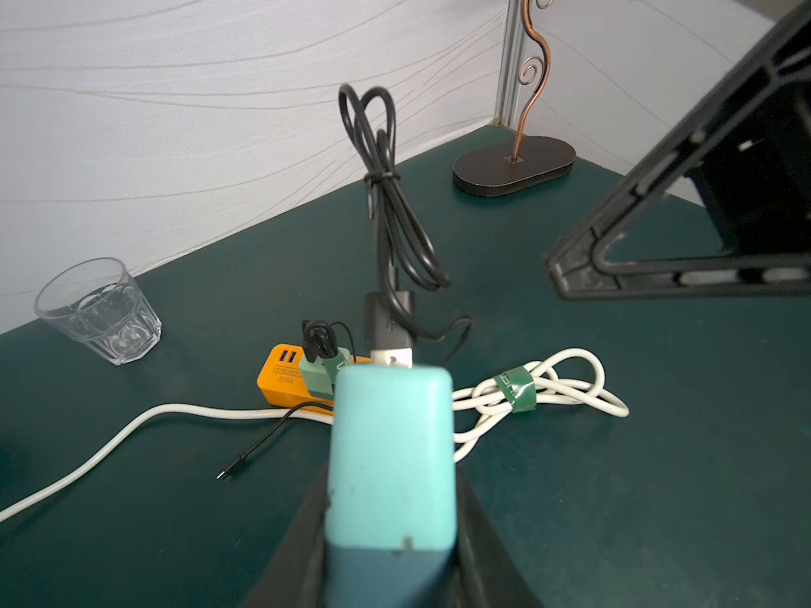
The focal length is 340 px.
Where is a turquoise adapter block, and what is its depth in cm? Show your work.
Pixel: (392, 524)
Opposite edges: (327, 486), (454, 486)
Size in the image = 454 - 327 = 127 px
Real size ≈ 2.7 cm
Distance from the camera = focal length × real size / size in the image = 340 × 2.7 / 127 = 7.2 cm
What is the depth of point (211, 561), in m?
0.262
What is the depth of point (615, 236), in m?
0.110
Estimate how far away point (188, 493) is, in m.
0.296
